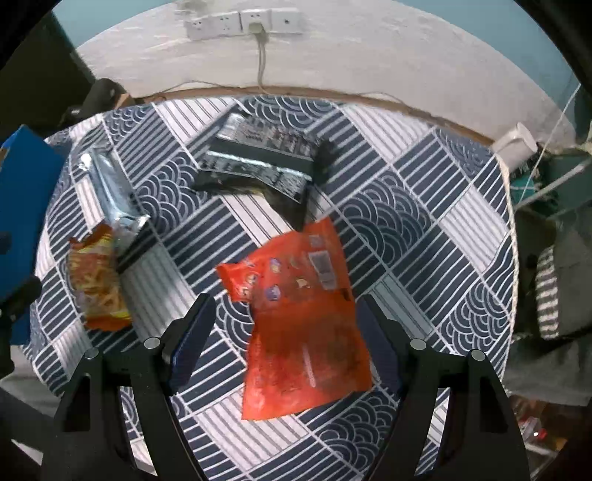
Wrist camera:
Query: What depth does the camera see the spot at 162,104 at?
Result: approx. 20.6 cm
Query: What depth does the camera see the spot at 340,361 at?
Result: approx. 15.2 cm
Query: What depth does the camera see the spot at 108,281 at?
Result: approx. 14.9 cm
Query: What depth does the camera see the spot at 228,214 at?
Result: approx. 19.9 cm
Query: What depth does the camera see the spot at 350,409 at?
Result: approx. 15.2 cm
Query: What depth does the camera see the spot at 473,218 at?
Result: approx. 17.9 cm
